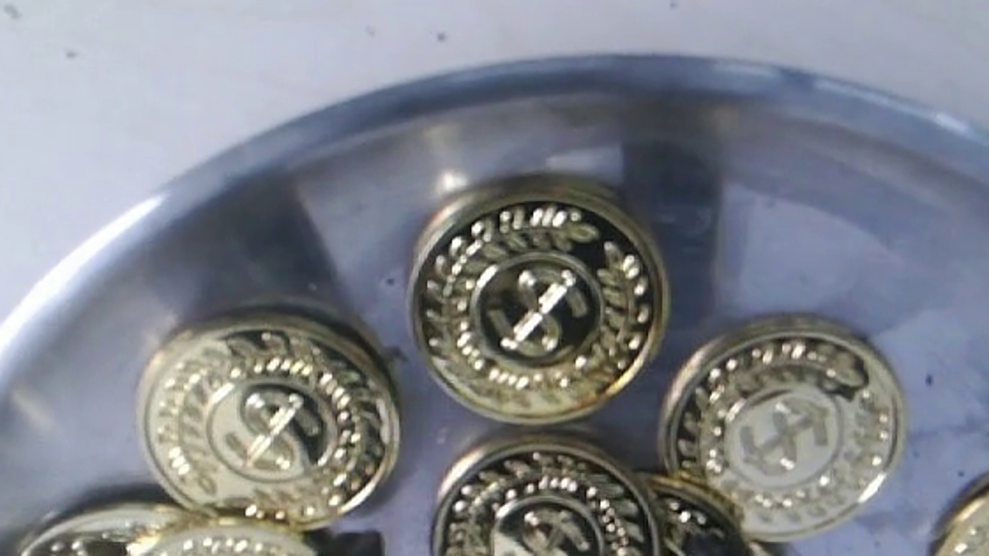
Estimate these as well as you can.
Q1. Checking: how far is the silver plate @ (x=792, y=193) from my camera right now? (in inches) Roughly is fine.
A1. 4 inches

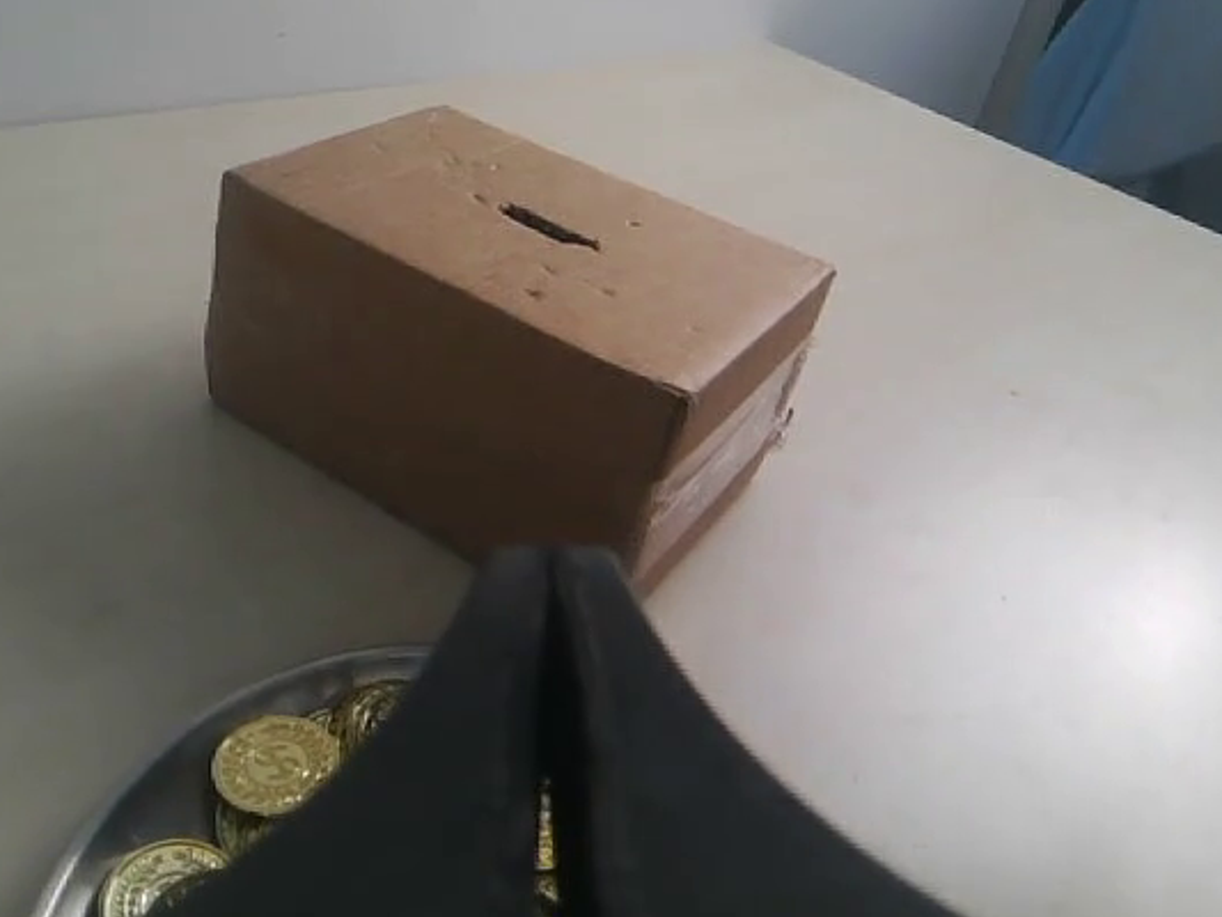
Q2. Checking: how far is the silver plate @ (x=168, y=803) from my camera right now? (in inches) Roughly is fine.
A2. 12 inches

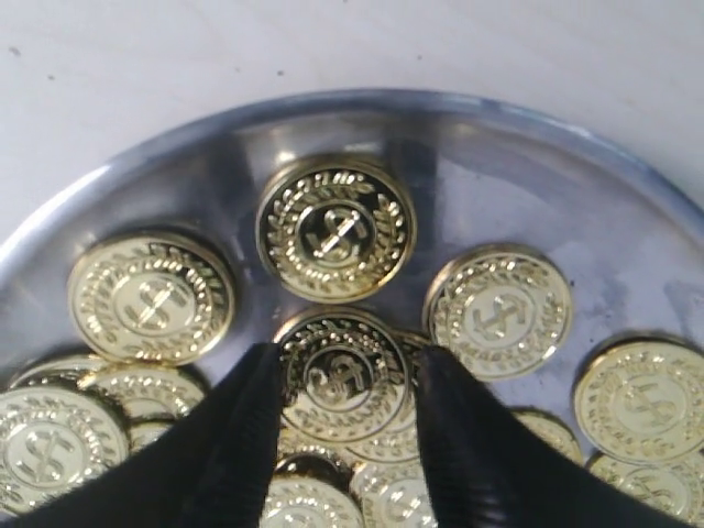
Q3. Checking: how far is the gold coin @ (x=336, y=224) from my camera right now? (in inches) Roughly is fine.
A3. 5 inches

